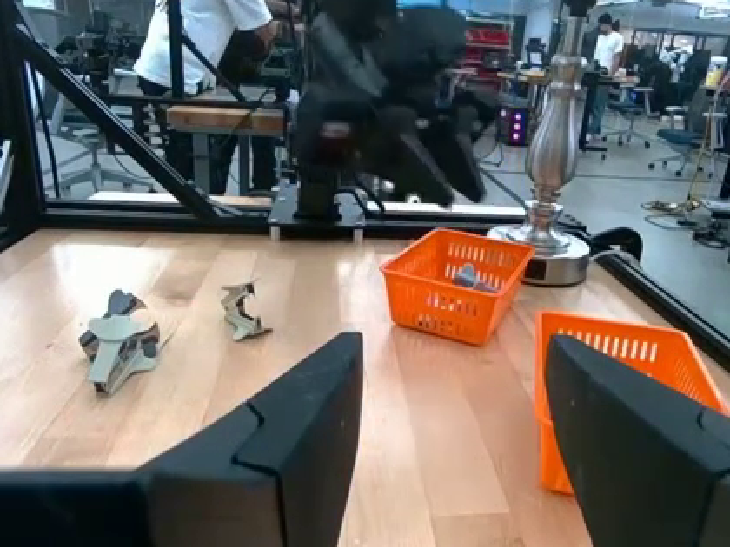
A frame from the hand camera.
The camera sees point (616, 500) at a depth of 8 centimetres.
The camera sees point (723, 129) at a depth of 345 centimetres.
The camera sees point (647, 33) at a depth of 397 centimetres.
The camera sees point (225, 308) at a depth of 54 centimetres.
